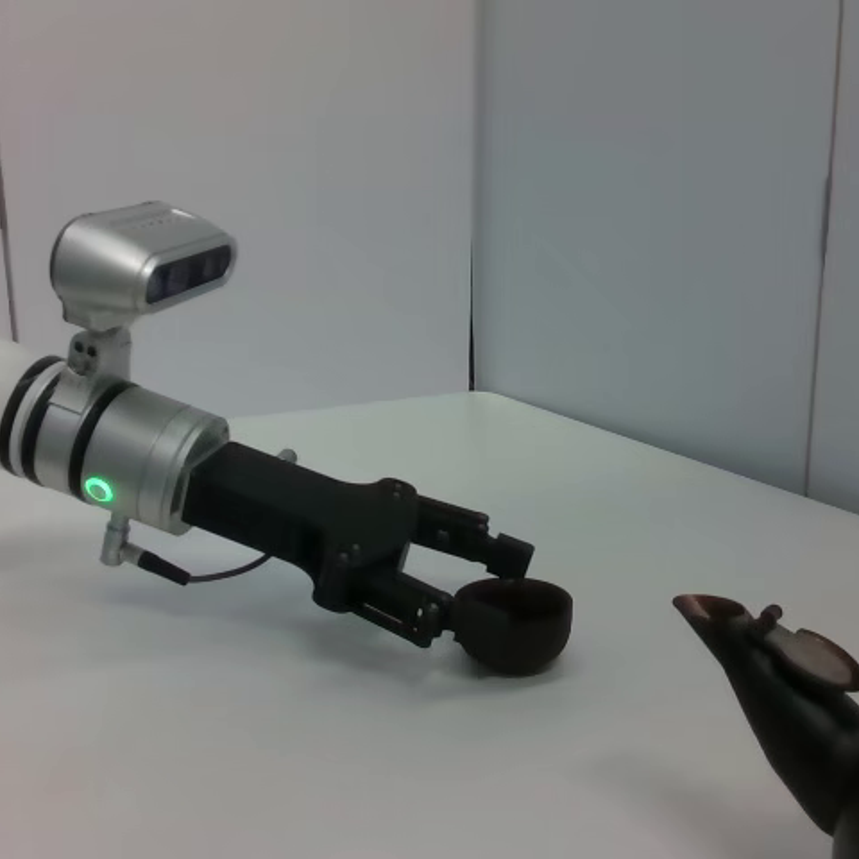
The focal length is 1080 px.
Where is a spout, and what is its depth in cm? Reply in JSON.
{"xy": [811, 732], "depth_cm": 28.1}
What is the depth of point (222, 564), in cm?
57.6
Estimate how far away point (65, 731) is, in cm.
40.8
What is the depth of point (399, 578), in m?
0.44
